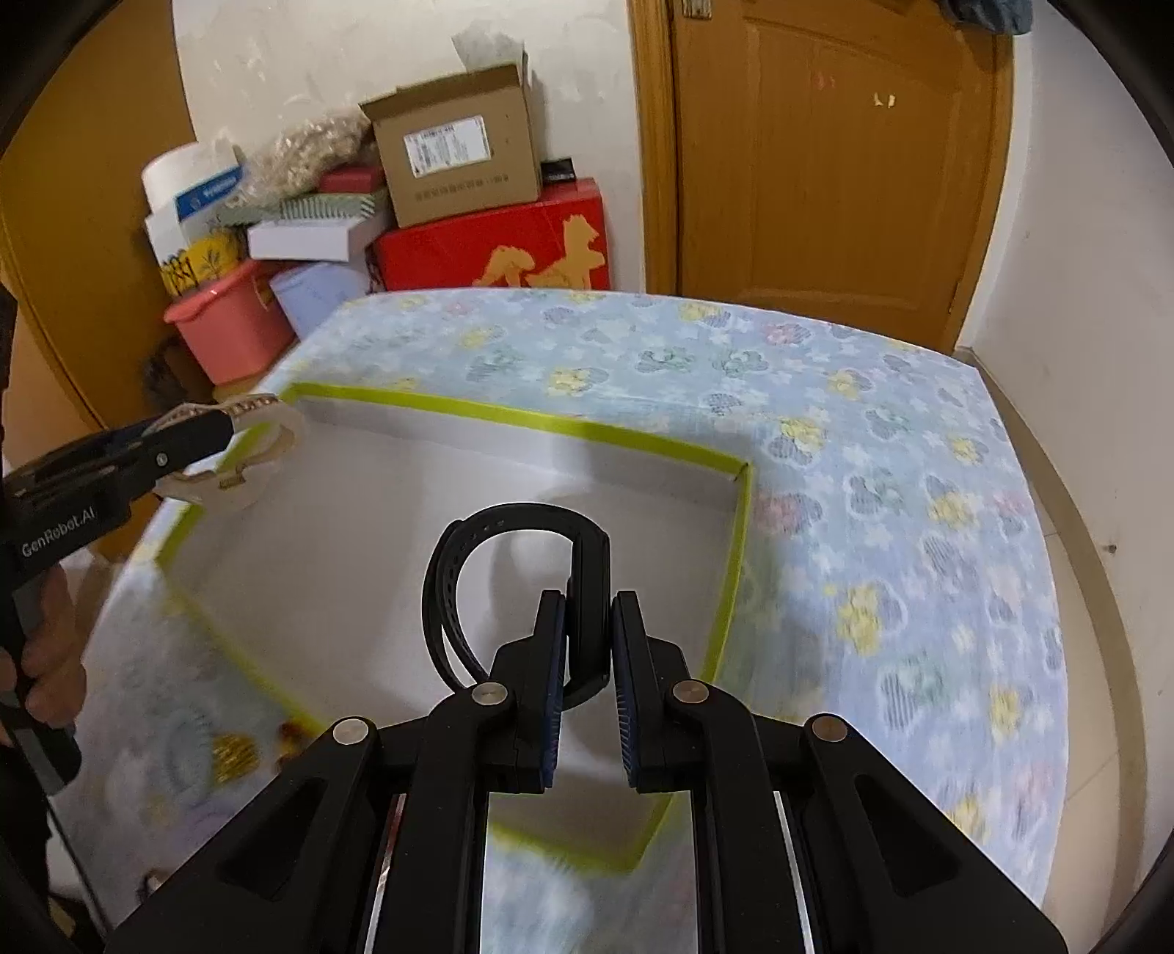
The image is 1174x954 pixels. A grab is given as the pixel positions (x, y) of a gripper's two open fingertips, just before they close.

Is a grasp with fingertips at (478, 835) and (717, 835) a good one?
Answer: Yes

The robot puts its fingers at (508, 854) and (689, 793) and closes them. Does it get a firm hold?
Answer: Yes

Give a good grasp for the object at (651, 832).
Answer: [[588, 801], [626, 895]]

